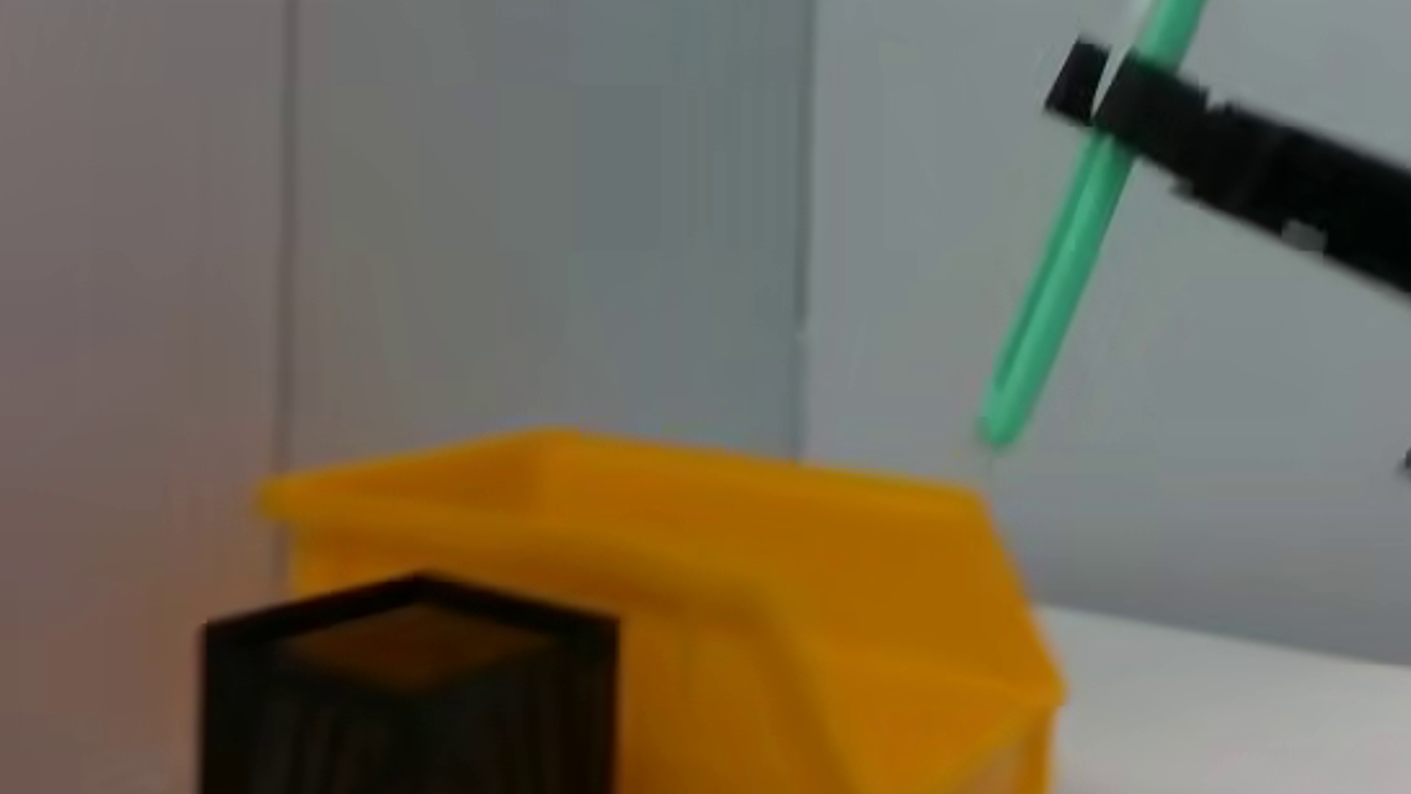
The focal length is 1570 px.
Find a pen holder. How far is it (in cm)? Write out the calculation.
Pixel: (417, 715)
Edge pixels: (200, 703), (616, 703)
Span in pixels = 616 - 200 = 416 px
Real span ~ 9.6 cm
Depth = focal length * real span / span in pixels = 1570 * 9.6 / 416 = 36.2 cm
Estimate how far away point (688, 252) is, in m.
0.83
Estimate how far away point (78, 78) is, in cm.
50.3
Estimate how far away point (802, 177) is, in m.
0.94
